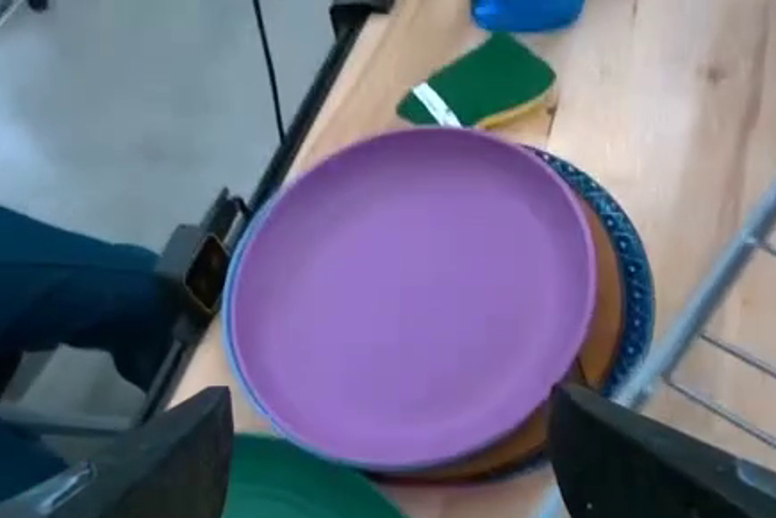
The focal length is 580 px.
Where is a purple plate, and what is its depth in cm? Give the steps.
Pixel: (416, 284)
Edge pixels: (277, 433), (546, 164)
Size in pixels = √((546 − 277)² + (433 − 164)²) = 380 px
Real size ≈ 20.3 cm
Depth = focal length × real size / size in pixels = 580 × 20.3 / 380 = 31.0 cm
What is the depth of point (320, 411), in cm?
31.4
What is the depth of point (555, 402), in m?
0.105
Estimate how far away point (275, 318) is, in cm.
33.9
